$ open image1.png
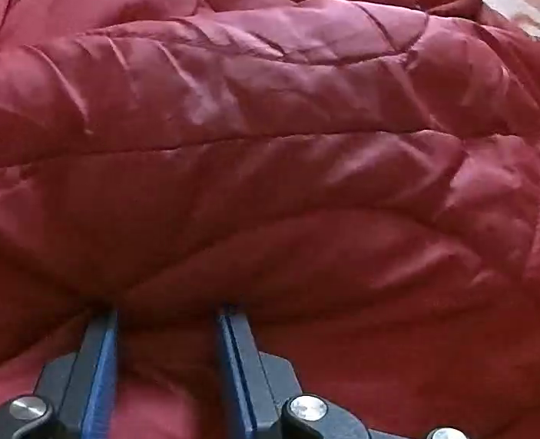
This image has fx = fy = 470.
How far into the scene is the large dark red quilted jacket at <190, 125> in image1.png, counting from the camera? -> Approximately 104 mm.
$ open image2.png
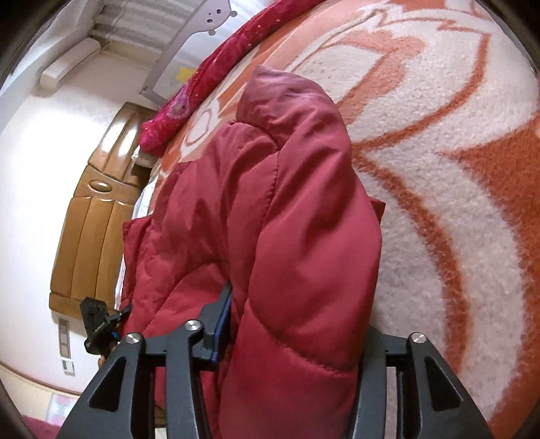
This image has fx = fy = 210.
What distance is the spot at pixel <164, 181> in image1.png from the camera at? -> Somewhere near 101 mm.
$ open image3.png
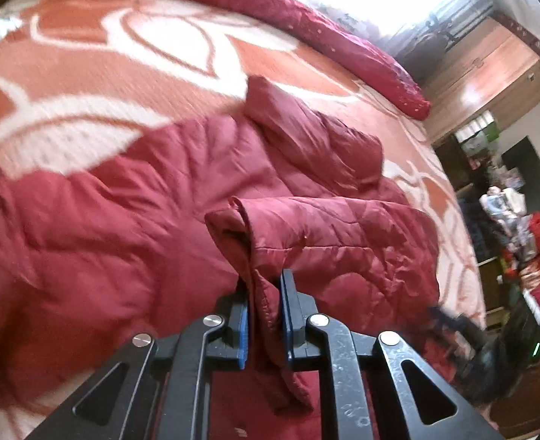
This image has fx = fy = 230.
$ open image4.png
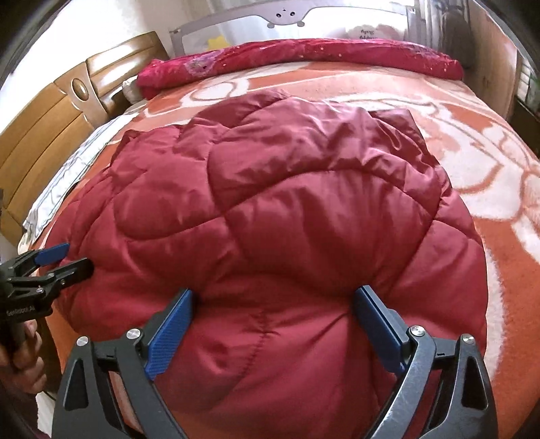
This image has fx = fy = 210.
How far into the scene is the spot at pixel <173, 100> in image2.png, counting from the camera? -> Roughly 949 mm.
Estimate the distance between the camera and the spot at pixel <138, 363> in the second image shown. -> Close to 51 mm.
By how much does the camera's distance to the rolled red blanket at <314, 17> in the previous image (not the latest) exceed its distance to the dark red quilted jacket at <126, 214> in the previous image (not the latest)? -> Depth difference is 425 mm.
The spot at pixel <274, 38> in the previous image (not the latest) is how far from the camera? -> That's 509 mm.
